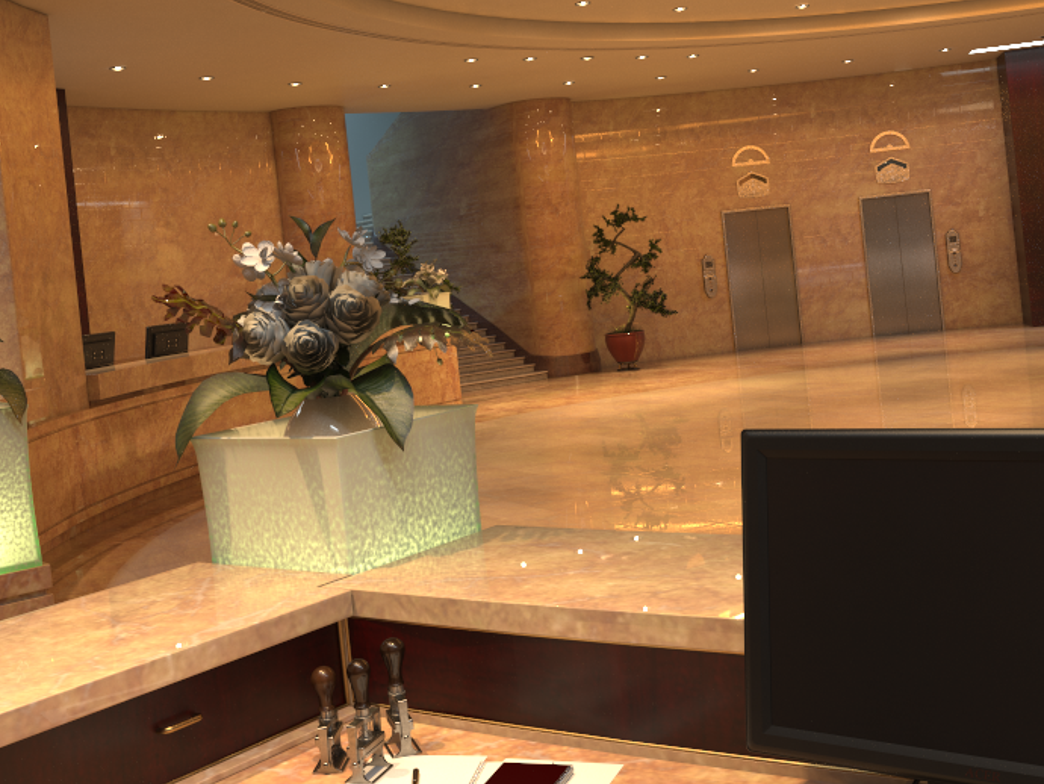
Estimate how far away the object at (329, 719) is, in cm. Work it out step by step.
Opposite edges: (327, 665), (331, 774)
True span ≈ 16.7 cm
Span in the image = √((331 - 327)² + (774 - 665)²) = 109 px
Focal length ≈ 1340 px
Distance = focal length · true span / span in the image = 1340 · 16.7 / 109 = 205.3 cm
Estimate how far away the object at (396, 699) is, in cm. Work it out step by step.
Opposite edges: (386, 638), (400, 756)
True span ≈ 18.4 cm
Span in the image = √((400 - 386)² + (756 - 638)²) = 119 px
Distance = focal length · true span / span in the image = 1340 · 18.4 / 119 = 207.2 cm
